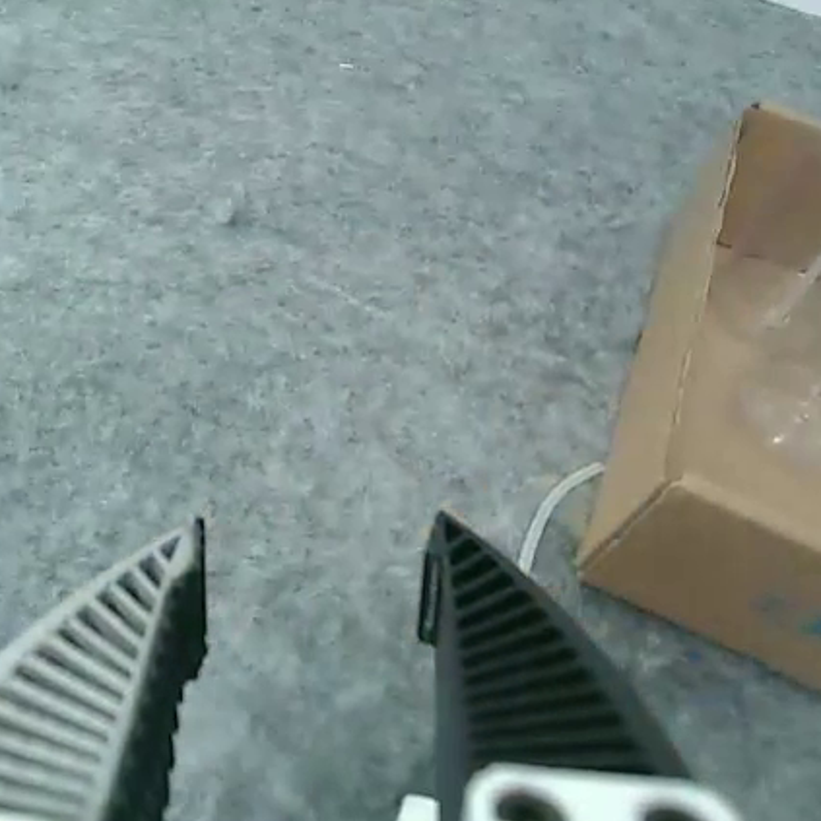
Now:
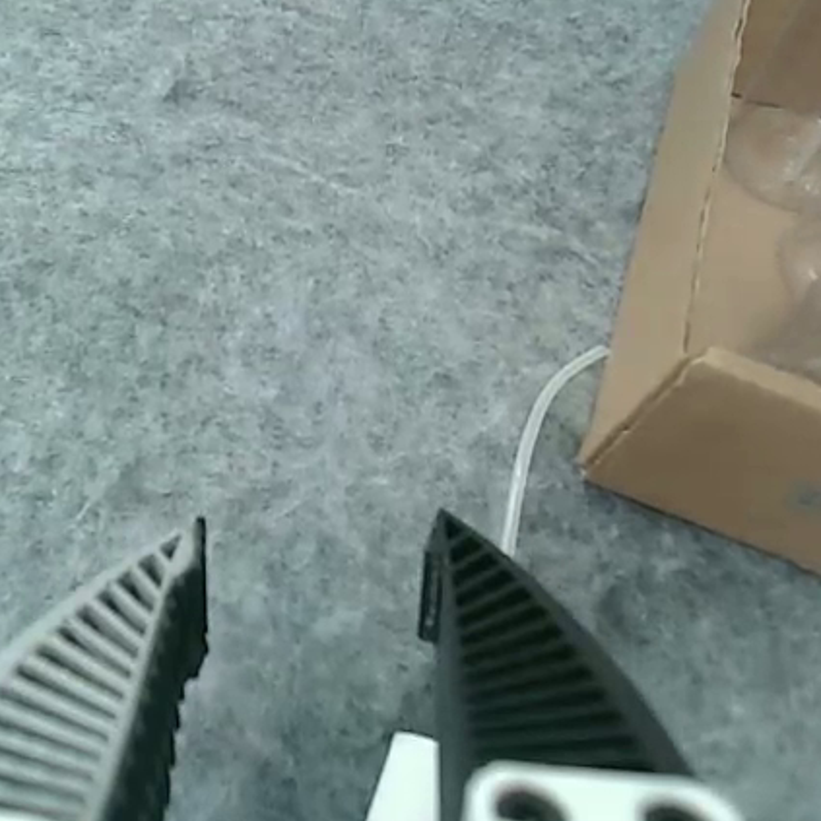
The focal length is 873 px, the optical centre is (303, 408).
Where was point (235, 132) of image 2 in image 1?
[285, 257]
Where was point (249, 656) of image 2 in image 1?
[280, 720]
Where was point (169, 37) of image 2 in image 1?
[230, 171]
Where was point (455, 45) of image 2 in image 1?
[479, 190]
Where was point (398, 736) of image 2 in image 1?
[408, 799]
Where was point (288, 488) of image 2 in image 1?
[318, 572]
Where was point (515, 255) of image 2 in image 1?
[524, 377]
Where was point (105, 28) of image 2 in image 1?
[176, 161]
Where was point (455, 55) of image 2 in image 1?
[478, 198]
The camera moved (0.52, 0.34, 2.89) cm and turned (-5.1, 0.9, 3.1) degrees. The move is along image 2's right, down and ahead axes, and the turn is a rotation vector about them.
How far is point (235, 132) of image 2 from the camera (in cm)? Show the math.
Match in image 1: (285, 257)
Lens distortion: small
Without the rotation = (285, 257) rotated by (5.1, -0.9, -3.1) degrees = (260, 177)
Parallax in y = 177 - 132 = 45 px
Pixels from centre = 177 - 408 = -231 px
Depth = (focal length * move down - pixels from centre * move ahead) / parallax = (873 * 0.34 - (-231) * 2.89) / 45 = (296.82 - (-667.59)) / 45 = 964.41 / 45 = 21.4 cm
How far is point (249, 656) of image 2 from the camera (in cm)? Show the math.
Match in image 1: (280, 720)
Lens distortion: small
Without the rotation = (280, 720) rotated by (5.1, -0.9, -3.1) degrees = (281, 636)
Parallax in x = 281 - 249 = 32 px
Pixels from centre = 281 - 303 = -22 px
Depth = (focal length * move right - pixels from centre * move ahead) / parallax = (873 * 0.52 - (-22) * 2.89) / 32 = (453.96 - (-63.58)) / 32 = 517.54 / 32 = 16.2 cm
